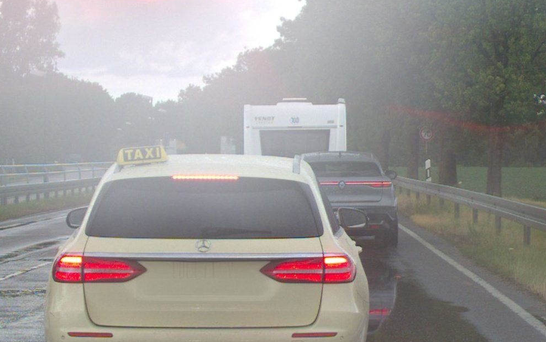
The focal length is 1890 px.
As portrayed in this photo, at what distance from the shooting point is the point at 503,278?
22.3 m

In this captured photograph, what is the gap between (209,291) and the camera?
9.95 meters

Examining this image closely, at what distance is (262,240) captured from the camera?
1000cm

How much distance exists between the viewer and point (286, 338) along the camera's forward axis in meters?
9.93

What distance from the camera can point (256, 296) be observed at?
9942 mm

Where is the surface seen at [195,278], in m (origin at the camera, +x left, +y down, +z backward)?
(0.41, 0.56, -10.01)

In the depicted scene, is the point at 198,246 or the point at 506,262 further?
the point at 506,262

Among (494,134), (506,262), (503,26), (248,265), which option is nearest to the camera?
(248,265)

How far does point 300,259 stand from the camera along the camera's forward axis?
9.96m

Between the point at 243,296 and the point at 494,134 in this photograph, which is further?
the point at 494,134

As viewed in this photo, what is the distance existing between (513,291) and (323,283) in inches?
408

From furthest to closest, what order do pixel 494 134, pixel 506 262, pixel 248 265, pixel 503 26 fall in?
1. pixel 494 134
2. pixel 503 26
3. pixel 506 262
4. pixel 248 265

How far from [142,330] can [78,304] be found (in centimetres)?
37

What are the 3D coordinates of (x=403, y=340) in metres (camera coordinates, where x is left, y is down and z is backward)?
(-0.69, 0.88, -9.93)

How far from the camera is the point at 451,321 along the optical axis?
9.90 metres

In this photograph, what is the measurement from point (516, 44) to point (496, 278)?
4140 centimetres

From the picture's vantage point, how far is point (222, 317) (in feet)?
32.5

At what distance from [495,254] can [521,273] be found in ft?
11.6

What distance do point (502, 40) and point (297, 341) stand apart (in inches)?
2349

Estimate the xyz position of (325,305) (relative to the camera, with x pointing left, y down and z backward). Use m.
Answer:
(-0.28, 0.70, -9.96)

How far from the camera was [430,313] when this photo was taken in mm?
9953

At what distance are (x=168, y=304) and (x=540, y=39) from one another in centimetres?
4747
